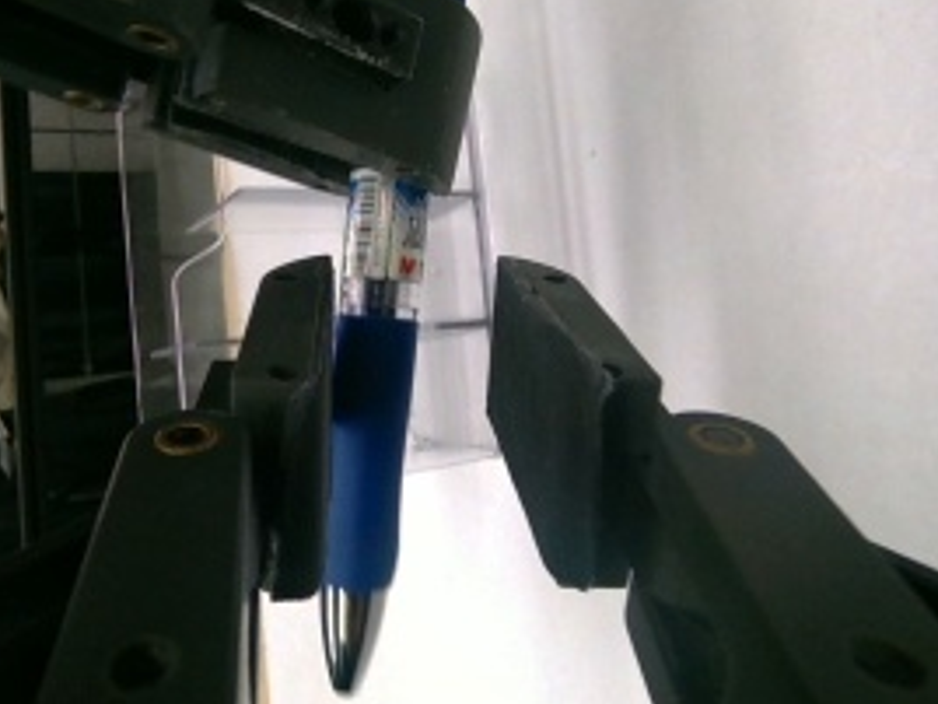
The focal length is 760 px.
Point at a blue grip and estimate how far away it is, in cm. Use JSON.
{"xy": [372, 344], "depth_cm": 10.1}
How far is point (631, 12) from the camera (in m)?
0.185
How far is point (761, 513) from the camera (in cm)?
6.2
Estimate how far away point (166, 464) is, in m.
0.066
